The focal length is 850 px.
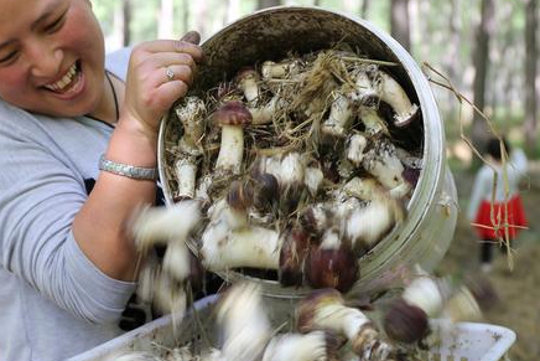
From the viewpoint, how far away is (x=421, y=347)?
1429mm

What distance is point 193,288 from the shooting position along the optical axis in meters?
1.59

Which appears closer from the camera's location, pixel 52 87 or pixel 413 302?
pixel 413 302

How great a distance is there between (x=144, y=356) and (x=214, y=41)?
28.4 inches

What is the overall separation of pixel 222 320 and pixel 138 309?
1.29 ft

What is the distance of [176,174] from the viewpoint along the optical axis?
5.62 ft

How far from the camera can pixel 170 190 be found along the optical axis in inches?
65.5

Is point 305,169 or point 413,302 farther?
point 305,169

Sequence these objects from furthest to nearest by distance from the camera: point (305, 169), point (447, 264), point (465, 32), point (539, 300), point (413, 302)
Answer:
point (465, 32)
point (447, 264)
point (539, 300)
point (305, 169)
point (413, 302)

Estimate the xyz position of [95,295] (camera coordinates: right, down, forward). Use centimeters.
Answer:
(-31, 21, 152)

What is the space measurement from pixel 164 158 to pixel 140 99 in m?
0.16

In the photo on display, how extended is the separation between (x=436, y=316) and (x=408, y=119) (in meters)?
0.46

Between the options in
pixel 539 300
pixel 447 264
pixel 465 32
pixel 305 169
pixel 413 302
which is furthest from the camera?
pixel 465 32

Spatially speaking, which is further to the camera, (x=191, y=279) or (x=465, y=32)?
(x=465, y=32)

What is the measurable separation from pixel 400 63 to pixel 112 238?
27.5 inches

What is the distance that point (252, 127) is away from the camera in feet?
6.10

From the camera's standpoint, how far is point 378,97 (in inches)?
69.7

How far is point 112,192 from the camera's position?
1.50 metres

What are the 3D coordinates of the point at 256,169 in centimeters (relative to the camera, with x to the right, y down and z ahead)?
(-2, -2, 159)

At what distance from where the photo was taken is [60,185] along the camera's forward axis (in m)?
1.61

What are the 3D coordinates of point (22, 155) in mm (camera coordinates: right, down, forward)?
(-477, -48, 1634)

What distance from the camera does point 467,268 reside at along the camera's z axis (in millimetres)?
7372

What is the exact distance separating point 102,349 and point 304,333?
1.27 feet
